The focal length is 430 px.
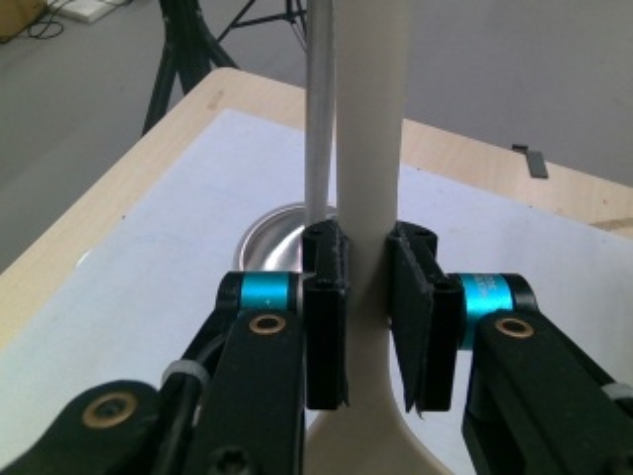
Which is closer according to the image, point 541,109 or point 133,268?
point 133,268

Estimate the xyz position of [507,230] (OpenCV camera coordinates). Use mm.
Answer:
(197, -7, 439)

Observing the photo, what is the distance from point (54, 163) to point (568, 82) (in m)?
1.886

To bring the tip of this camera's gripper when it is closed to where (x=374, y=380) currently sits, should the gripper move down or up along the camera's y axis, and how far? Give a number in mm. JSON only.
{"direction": "down", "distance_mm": 30}

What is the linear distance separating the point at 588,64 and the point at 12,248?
7.098 ft

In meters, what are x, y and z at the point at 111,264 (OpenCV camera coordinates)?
(-0.191, 0.025, 0.404)

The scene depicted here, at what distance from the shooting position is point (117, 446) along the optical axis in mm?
50

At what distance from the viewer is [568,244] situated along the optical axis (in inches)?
16.97

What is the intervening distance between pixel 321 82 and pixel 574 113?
5.477 feet

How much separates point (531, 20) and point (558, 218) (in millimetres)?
1911

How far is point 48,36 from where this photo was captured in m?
1.769

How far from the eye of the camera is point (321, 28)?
0.203 meters

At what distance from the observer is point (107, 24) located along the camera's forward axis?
6.010 ft

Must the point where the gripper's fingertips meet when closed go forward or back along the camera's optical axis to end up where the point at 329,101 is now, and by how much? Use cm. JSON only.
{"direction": "forward", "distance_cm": 13.8}

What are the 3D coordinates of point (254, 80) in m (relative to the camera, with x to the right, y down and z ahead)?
(-0.088, -0.222, 0.607)

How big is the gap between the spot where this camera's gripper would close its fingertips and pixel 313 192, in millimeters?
212

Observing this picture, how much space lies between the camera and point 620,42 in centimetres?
184.7

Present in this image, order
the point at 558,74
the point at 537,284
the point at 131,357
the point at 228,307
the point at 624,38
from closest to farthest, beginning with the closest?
the point at 228,307, the point at 131,357, the point at 537,284, the point at 558,74, the point at 624,38

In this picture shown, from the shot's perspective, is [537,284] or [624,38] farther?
[624,38]

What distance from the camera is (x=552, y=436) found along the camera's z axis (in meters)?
0.049

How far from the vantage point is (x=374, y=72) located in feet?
0.281

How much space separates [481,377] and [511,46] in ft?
6.837

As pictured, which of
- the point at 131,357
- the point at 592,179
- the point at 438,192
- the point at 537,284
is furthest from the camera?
the point at 592,179

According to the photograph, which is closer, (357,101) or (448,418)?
(357,101)

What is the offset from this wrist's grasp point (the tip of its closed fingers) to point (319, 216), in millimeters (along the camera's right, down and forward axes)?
(-9, -24, 228)

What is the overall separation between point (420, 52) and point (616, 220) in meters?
1.489

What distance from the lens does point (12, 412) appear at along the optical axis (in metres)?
0.327
